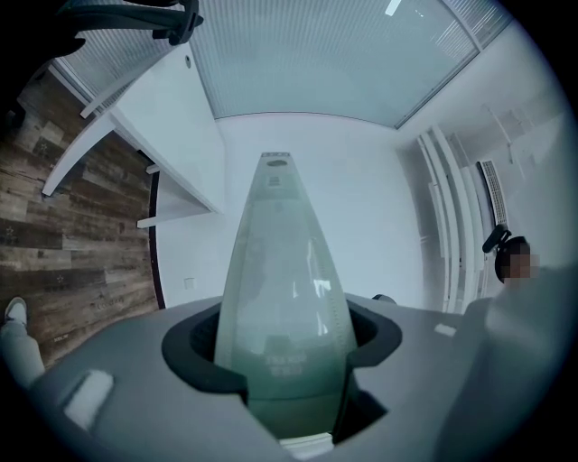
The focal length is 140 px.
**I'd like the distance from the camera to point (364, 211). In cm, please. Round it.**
104

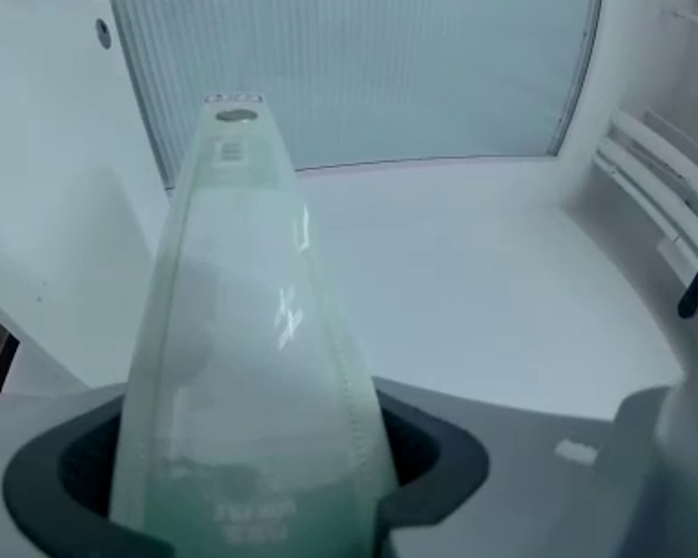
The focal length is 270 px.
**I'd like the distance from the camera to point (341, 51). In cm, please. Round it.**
56

